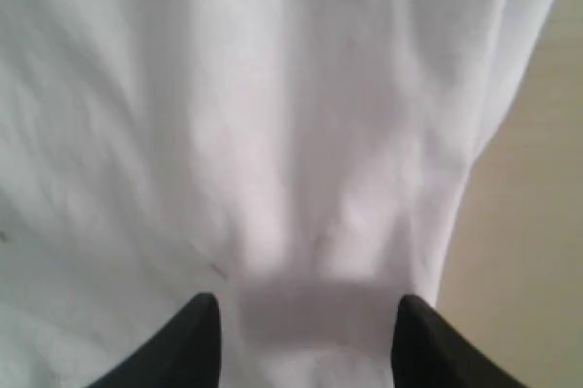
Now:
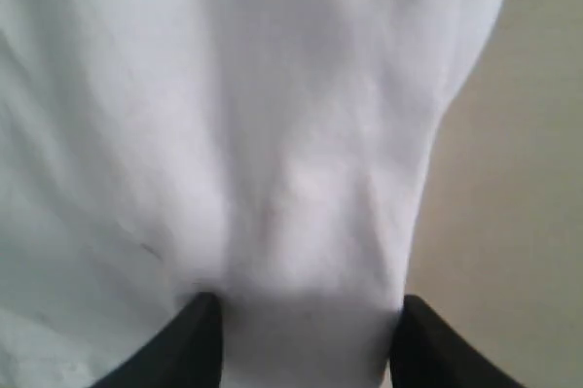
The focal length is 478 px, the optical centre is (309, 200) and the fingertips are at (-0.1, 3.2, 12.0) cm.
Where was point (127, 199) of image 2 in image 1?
[206, 225]
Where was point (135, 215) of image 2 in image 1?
[209, 238]
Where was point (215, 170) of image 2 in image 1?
[280, 205]
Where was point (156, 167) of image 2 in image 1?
[232, 201]
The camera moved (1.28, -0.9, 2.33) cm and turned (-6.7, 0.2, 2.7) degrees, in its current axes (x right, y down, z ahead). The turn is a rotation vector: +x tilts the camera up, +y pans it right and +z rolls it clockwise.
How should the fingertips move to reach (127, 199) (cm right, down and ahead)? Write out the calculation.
Match in image 1: (206, 225)
Lens distortion: small
Corrected for the turn = (206, 225) rotated by (6.7, -0.2, -2.7) degrees = (204, 174)
Shift in x = 204 - 127 = 77 px
Pixels from centre = 204 - 309 = -105 px
Depth = (focal length * move right - pixels from centre * move ahead) / shift = (478 * 1.28 - (-105) * 2.33) / 77 = (611.84 - (-244.65)) / 77 = 856.49 / 77 = 11.1 cm
Right of the camera = (x - centre x) * depth / focal length = (127 - 309) * 11.1 / 478 = -4.2 cm
Down from the camera = (y - centre y) * depth / focal length = (199 - 200) * 11.1 / 478 = 0.0 cm
From the fingertips = (right, down, depth) - fingertips = (-4.2, 0.0, 11.1) - (-0.1, 3.2, 12.0) = (-4.1, -3.2, -0.9) cm
If I closed now, would that point be between the fingertips? no
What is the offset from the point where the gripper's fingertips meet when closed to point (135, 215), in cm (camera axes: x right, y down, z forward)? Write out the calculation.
Match in image 1: (209, 238)
Lens distortion: small
Corrected for the turn = (209, 238) rotated by (6.7, -0.2, -2.7) degrees = (208, 187)
Shift in x = 208 - 135 = 73 px
Pixels from centre = 208 - 309 = -101 px
Depth = (focal length * move right - pixels from centre * move ahead) / shift = (478 * 1.28 - (-101) * 2.33) / 73 = (611.84 - (-235.33)) / 73 = 847.17 / 73 = 11.6 cm
Right of the camera = (x - centre x) * depth / focal length = (135 - 309) * 11.6 / 478 = -4.2 cm
Down from the camera = (y - centre y) * depth / focal length = (215 - 200) * 11.6 / 478 = 0.4 cm
From the fingertips = (right, down, depth) - fingertips = (-4.2, 0.4, 11.6) - (-0.1, 3.2, 12.0) = (-4.1, -2.8, -0.4) cm
If I closed now, would that point be between the fingertips? no
